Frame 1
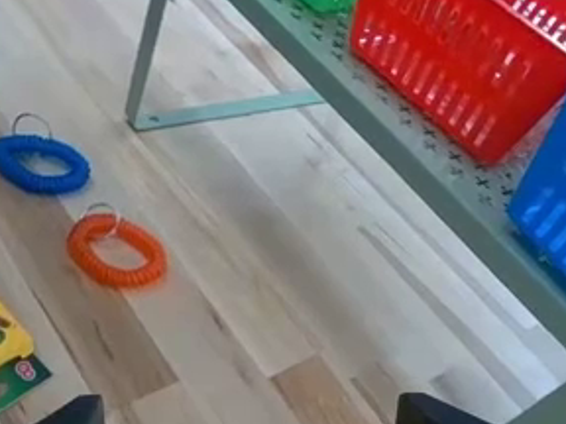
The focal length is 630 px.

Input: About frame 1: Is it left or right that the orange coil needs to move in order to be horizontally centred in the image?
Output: right
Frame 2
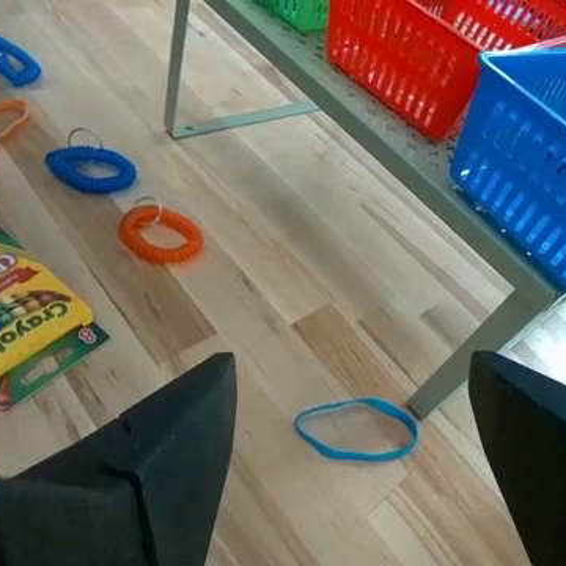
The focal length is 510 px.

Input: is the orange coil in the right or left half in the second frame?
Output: left
